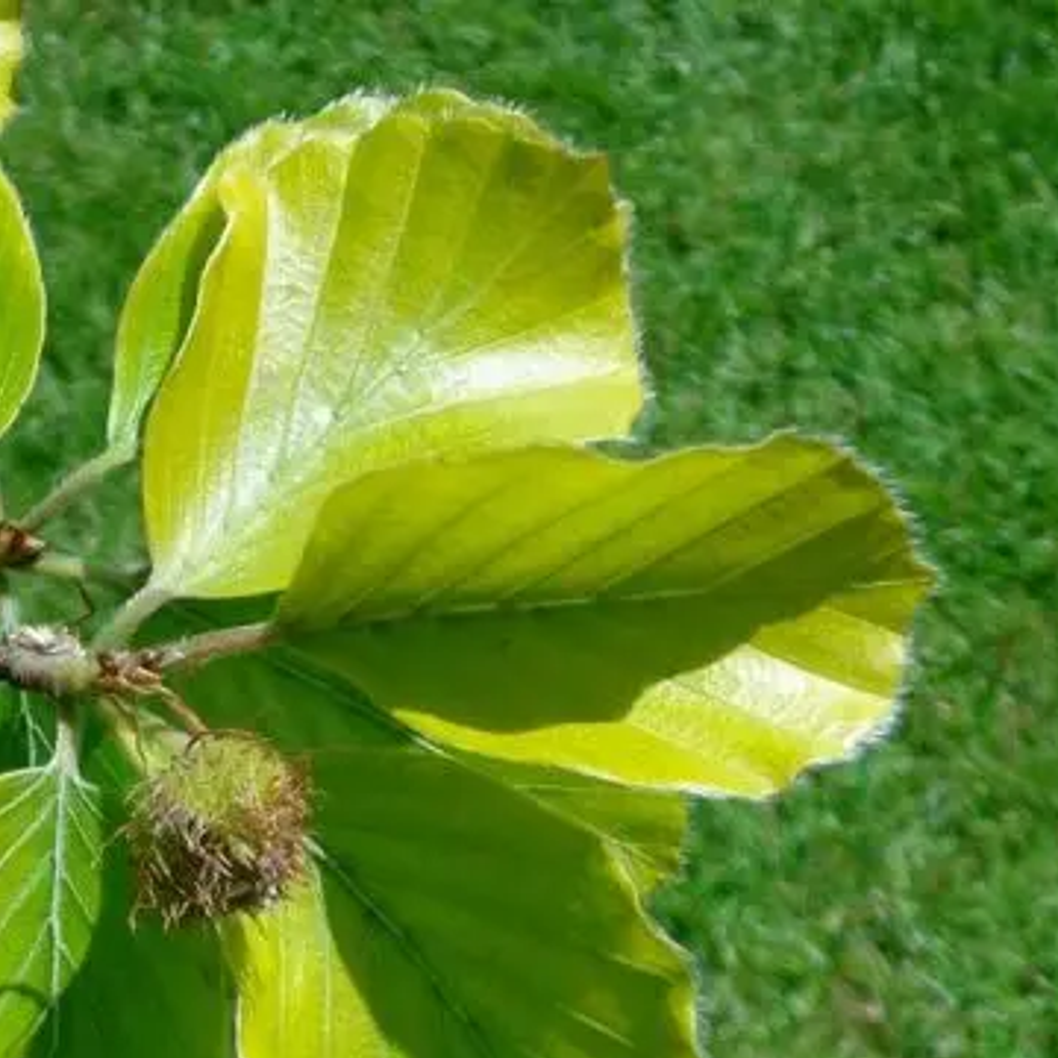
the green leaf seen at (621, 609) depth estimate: 33.9 centimetres
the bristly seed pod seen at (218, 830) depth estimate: 35.4 centimetres
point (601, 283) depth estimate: 36.8 centimetres
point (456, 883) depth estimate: 36.0 centimetres
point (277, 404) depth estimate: 36.5 centimetres
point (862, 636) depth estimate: 34.3 centimetres
